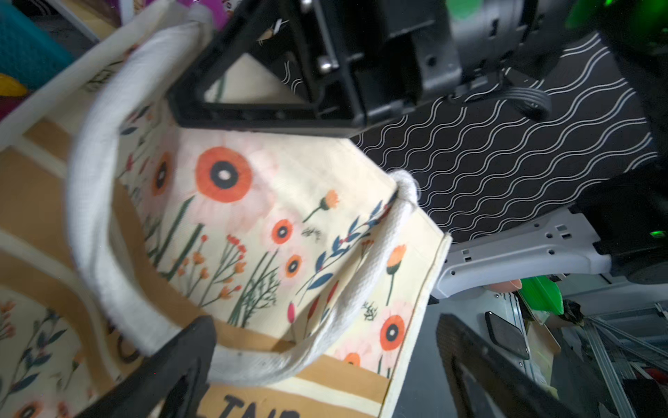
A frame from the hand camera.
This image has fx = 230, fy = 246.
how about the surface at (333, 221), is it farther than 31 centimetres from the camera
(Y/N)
N
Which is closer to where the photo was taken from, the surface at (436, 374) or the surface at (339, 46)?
the surface at (339, 46)
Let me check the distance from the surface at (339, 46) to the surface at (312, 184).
7.2 centimetres
